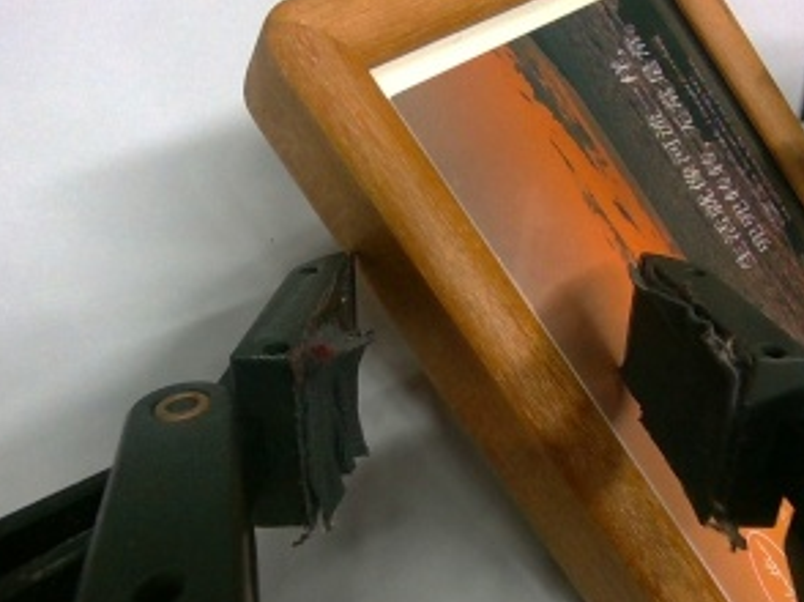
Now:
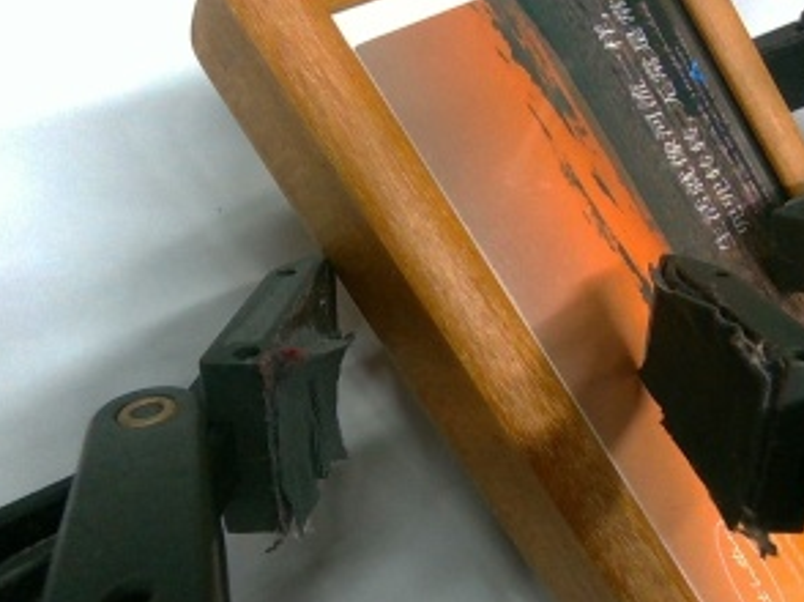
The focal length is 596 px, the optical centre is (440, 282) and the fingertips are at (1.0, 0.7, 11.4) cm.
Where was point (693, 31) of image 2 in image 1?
[707, 60]
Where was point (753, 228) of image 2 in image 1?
[774, 245]
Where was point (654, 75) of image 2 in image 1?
[671, 105]
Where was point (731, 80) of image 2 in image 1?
[746, 105]
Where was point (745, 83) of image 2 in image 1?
[759, 107]
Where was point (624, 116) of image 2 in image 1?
[643, 145]
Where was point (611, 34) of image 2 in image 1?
[627, 69]
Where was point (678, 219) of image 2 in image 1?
[699, 241]
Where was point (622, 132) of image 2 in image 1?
[640, 161]
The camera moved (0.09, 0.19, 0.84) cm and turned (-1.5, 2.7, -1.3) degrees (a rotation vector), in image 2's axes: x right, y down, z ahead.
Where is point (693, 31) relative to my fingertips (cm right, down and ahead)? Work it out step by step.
In image 1: (707, 60)
Lens distortion: small
With the camera's turn undone = (707, 60) rotated by (1.5, -2.7, 1.3) degrees = (681, 52)
Disparity in y = 52 - 31 = 21 px
Pixels from centre = 52 - 282 = -230 px
Depth = (focal length · move down - pixels from centre · move ahead) / disparity = (596 · 0.19 - (-230) · 0.84) / 21 = (113.24 - (-193.2)) / 21 = 306.44 / 21 = 14.6 cm
Right of the camera = (x - centre x) · depth / focal length = (693 - 440) · 14.6 / 596 = 6.2 cm
Down from the camera = (y - centre y) · depth / focal length = (31 - 282) · 14.6 / 596 = -6.1 cm
Offset = (right, down, depth) - fingertips = (6.2, -6.1, 14.6) - (1.0, 0.7, 11.4) = (5.2, -6.8, 3.2) cm
Between the fingers? no
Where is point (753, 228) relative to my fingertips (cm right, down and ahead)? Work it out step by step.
In image 1: (774, 245)
Lens distortion: small
With the camera's turn undone = (774, 245) rotated by (1.5, -2.7, 1.3) degrees = (739, 238)
Disparity in x = 739 - 753 = -14 px
Pixels from centre = 739 - 440 = 299 px
Depth = (focal length · move right - pixels from centre · move ahead) / disparity = (596 · 0.09 - 299 · 0.84) / (-14) = (53.64 - 251.16) / (-14) = -197.52 / (-14) = 14.1 cm
Right of the camera = (x - centre x) · depth / focal length = (753 - 440) · 14.1 / 596 = 7.4 cm
Down from the camera = (y - centre y) · depth / focal length = (228 - 282) · 14.1 / 596 = -1.3 cm
Offset = (right, down, depth) - fingertips = (7.4, -1.3, 14.1) - (1.0, 0.7, 11.4) = (6.4, -2.0, 2.7) cm
Between the fingers? no
